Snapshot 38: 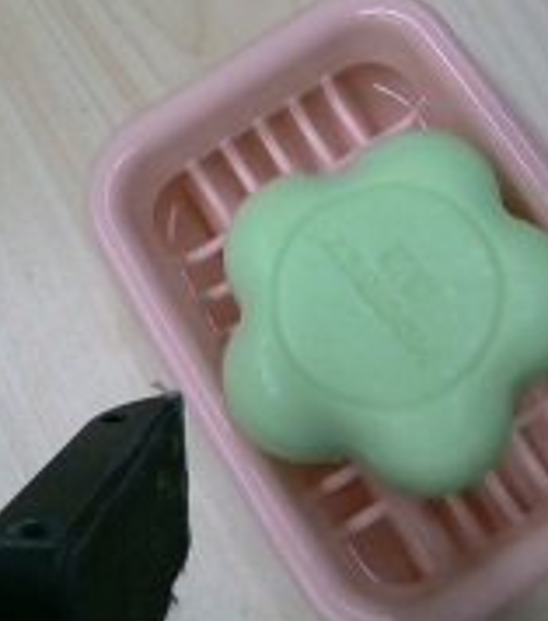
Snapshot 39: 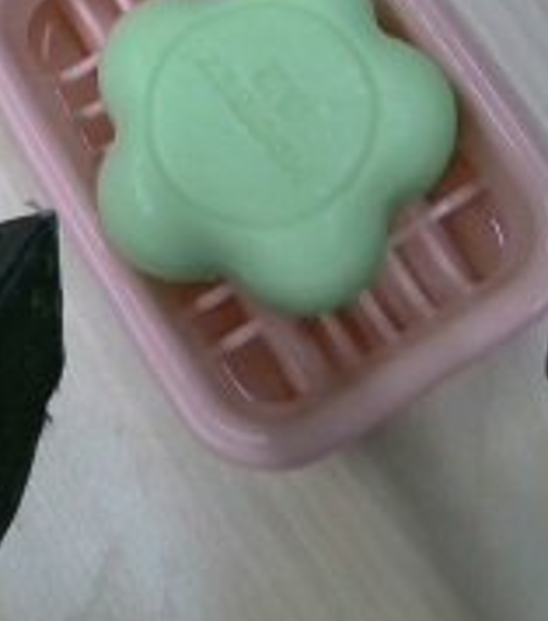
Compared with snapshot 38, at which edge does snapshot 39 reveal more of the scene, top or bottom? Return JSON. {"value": "bottom"}
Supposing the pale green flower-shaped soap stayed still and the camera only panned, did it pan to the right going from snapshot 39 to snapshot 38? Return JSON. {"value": "no"}
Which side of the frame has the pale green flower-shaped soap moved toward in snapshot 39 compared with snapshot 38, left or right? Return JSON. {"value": "left"}
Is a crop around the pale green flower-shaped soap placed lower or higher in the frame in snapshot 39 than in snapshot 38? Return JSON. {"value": "higher"}
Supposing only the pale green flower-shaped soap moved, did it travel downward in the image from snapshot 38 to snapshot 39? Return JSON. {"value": "no"}
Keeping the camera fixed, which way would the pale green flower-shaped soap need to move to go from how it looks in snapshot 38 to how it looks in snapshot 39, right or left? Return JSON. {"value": "left"}
